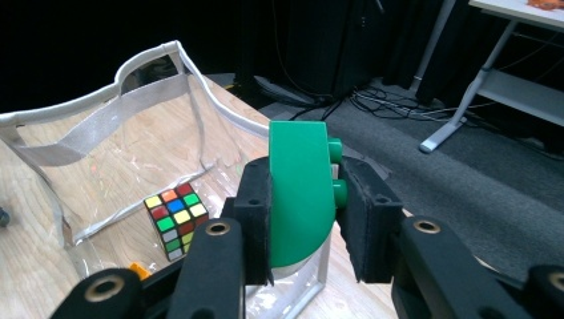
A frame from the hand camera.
line length the spot at x=479, y=117 to the glossy green plastic block @ x=299, y=193: 2.13 metres
closer one (the spot at x=446, y=156, the glossy green plastic block @ x=299, y=193): The glossy green plastic block @ x=299, y=193
estimated depth of the spot at x=157, y=265: 0.33 metres
the spot at x=479, y=117 camera distance: 1.80 metres
lens-to-spot at x=369, y=219 distance: 0.07 metres
spatial distance the spot at x=446, y=156 to the spot at x=378, y=130: 0.38 metres
the spot at x=323, y=20 distance from viewpoint: 1.41 metres
